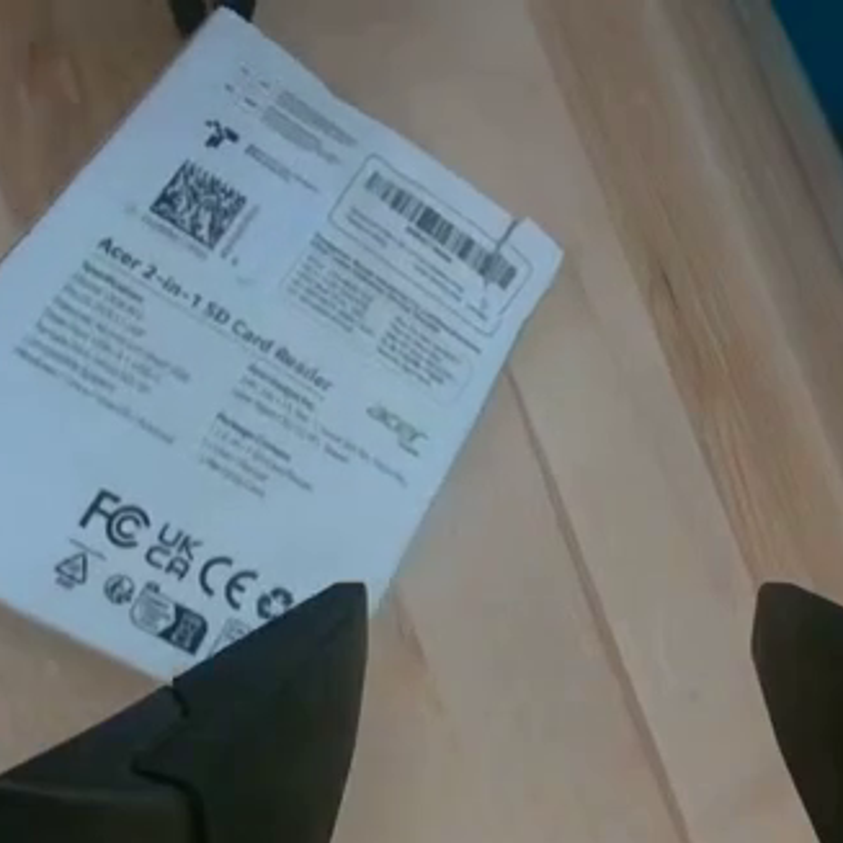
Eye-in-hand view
Input: How far apart are the fingertips and the white flat packet? In m, please.
Output: Something like 0.081 metres.
